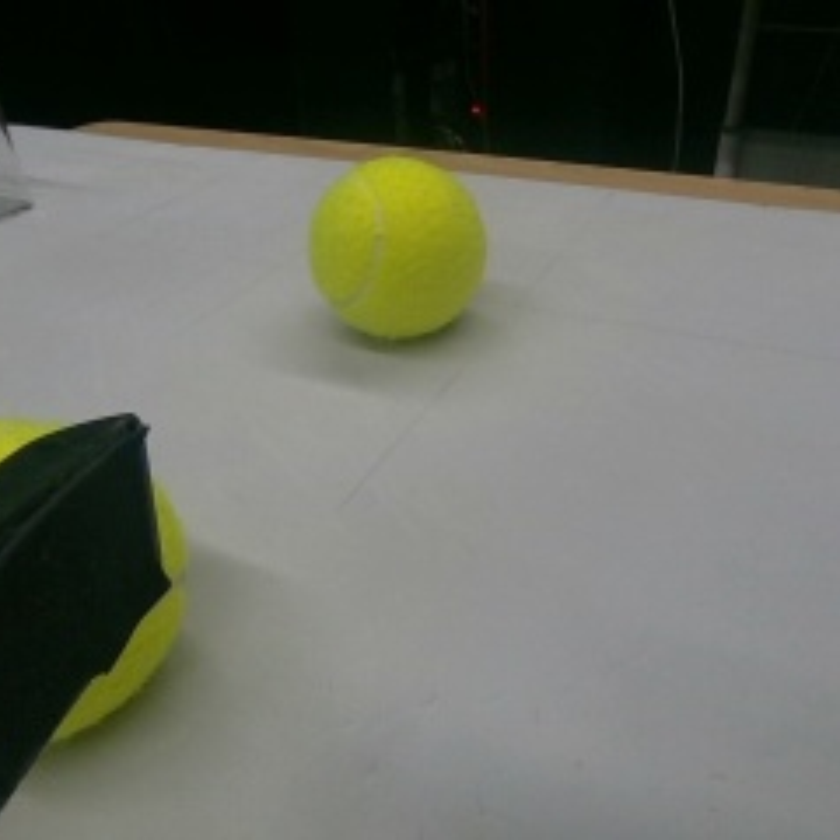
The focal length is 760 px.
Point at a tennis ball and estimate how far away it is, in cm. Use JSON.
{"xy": [397, 218], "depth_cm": 25.5}
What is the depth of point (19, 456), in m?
0.077
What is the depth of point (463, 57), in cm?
181.4
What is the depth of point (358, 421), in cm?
25.3
